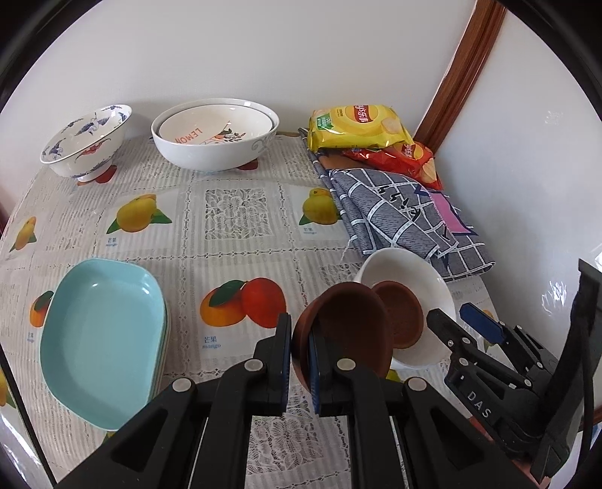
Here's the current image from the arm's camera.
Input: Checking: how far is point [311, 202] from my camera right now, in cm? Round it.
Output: about 31 cm
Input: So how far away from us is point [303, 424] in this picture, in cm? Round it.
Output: about 17 cm
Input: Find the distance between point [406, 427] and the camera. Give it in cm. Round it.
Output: about 5 cm
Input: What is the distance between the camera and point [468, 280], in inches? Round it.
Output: about 13 in
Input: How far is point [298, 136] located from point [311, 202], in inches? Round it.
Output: about 8 in
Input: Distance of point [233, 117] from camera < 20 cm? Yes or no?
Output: no
